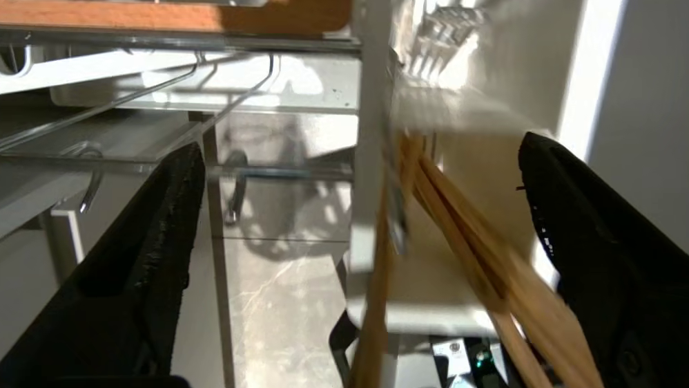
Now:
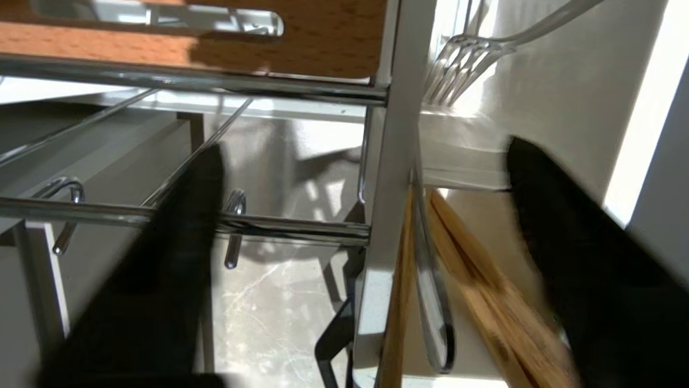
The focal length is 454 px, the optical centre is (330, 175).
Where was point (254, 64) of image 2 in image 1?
[247, 25]
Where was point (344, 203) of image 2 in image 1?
[355, 199]
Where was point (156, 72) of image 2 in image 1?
[164, 35]
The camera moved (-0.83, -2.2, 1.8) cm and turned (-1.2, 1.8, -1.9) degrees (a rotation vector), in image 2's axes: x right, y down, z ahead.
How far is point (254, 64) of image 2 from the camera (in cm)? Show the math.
Same point in image 1: (247, 25)
Lens distortion: small
Corrected for the turn = (247, 25) rotated by (1.2, -1.8, 1.9) degrees = (237, 10)
Shift in y = 10 - 64 = -54 px
Pixels from centre = 10 - 175 = -165 px
Depth = (focal length · move down - pixels from centre · move ahead) / shift = (454 · (-2.2) - (-165) · 1.8) / (-54) = (-998.8 - (-297)) / (-54) = -701.8 / (-54) = 13.0 cm
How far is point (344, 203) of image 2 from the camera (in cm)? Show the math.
Same point in image 1: (355, 199)
Lens distortion: small
Corrected for the turn = (355, 199) rotated by (1.2, -1.8, 1.9) degrees = (340, 190)
Shift in y = 190 - 203 = -13 px
Pixels from centre = 190 - 175 = 15 px
Depth = (focal length · move down - pixels from centre · move ahead) / shift = (454 · (-2.2) - 15 · 1.8) / (-13) = (-998.8 - 27) / (-13) = -1025.8 / (-13) = 78.9 cm
